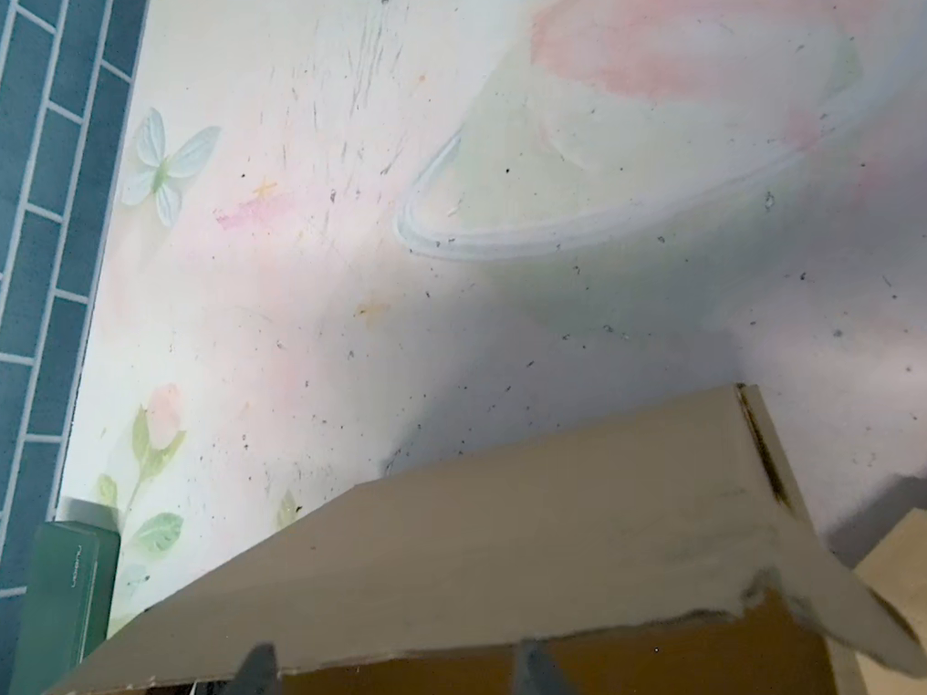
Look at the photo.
- If the green block near [66, 609] were nudged toward the picture's centre line, which way would it travel, right or left?
a. left
b. right
- b.
- If this image were displayed mirrored, would the green block near [66, 609] show up on the left or right half?
a. left
b. right
- b.
